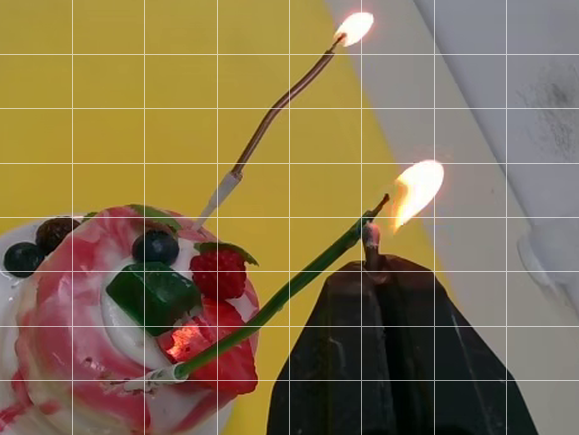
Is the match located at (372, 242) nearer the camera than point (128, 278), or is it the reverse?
the match located at (372, 242)

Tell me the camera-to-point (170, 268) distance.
156 mm

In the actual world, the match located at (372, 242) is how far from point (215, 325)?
77 mm

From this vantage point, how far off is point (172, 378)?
136 mm

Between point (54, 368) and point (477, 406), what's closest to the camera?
point (477, 406)

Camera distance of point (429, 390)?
61 mm

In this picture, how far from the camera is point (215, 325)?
160 mm

